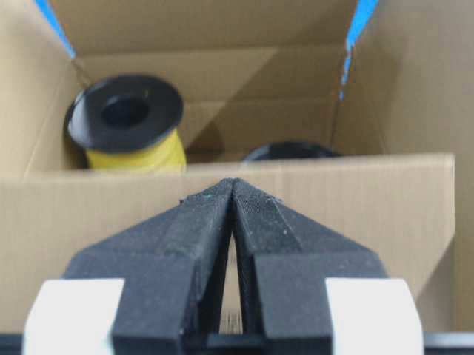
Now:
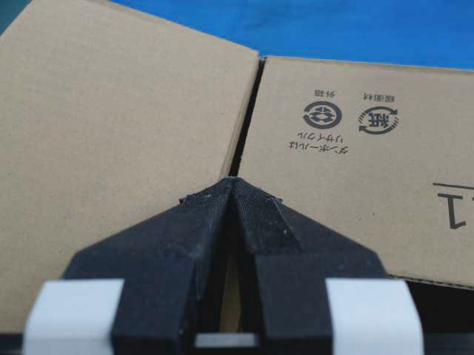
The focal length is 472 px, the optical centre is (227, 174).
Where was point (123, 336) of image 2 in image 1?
on the gripper
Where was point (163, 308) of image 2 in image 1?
on the gripper
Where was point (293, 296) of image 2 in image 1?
on the gripper
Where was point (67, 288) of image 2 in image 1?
on the gripper
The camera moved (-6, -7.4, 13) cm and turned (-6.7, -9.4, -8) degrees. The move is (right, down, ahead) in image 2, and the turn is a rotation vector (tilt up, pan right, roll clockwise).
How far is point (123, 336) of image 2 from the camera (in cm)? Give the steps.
In image 1: it moves with the camera, so can't triangulate
Depth ≈ 6.2 cm
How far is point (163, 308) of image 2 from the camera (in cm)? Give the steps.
In image 1: it moves with the camera, so can't triangulate
Depth ≈ 6.5 cm
